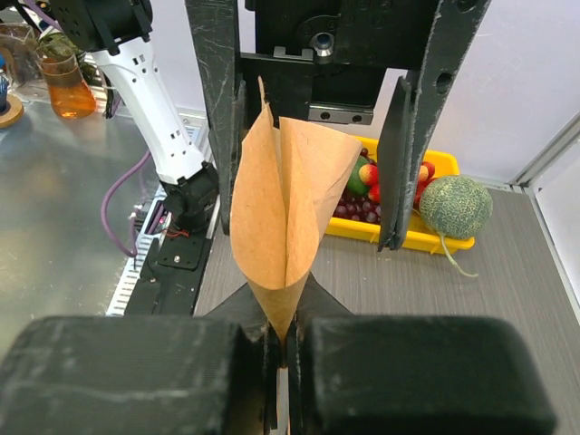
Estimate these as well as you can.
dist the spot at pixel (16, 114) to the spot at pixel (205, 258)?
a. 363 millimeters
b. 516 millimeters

b.

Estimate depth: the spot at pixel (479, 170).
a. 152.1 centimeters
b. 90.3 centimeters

b.

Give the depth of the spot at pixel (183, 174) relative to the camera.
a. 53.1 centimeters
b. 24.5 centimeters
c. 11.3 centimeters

a.

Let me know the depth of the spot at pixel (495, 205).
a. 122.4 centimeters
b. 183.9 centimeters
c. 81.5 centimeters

c.

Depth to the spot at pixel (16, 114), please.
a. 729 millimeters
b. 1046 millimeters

a.

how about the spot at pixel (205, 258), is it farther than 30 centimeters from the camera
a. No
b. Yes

b.

